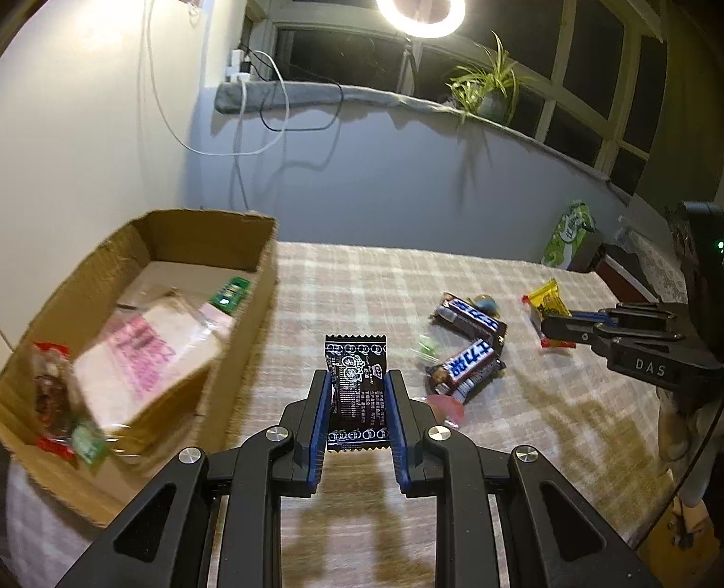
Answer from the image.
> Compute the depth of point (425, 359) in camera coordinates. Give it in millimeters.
About 233 millimeters.
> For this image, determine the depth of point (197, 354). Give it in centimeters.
15.5 centimeters, roughly.
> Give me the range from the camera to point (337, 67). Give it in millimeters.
Approximately 784 millimeters.
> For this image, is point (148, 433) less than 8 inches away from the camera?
Yes
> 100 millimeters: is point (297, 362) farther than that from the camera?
Yes
